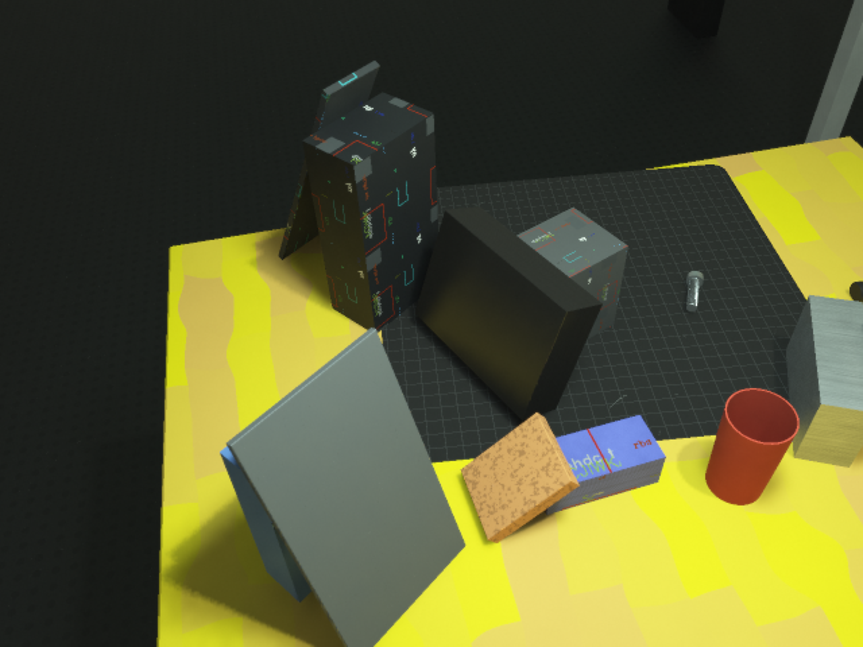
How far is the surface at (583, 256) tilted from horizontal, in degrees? 0°
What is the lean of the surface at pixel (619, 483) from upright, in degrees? 0°
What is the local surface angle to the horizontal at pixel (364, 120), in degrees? 0°
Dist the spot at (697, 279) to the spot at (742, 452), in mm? 241mm
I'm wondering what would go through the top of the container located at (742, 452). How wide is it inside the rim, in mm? 46mm
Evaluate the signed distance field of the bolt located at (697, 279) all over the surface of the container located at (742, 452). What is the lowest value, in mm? 157mm
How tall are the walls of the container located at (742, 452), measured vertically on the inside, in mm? 73mm
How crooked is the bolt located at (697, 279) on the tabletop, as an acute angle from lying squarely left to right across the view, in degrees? 73°
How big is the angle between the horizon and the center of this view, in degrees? 45°
